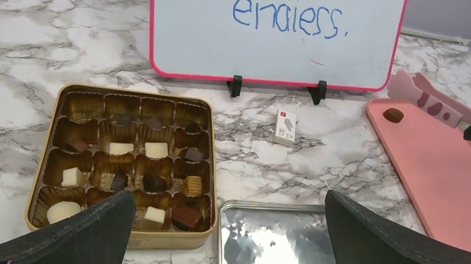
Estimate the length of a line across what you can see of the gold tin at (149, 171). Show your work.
Physical size ≈ 18.1 cm
Endpoints: (41, 158), (215, 180)
Size in pixels = √((215 - 41)² + (180 - 158)²) = 175 px
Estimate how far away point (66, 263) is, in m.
0.091
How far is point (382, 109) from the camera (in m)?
0.602
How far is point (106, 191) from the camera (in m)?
0.330
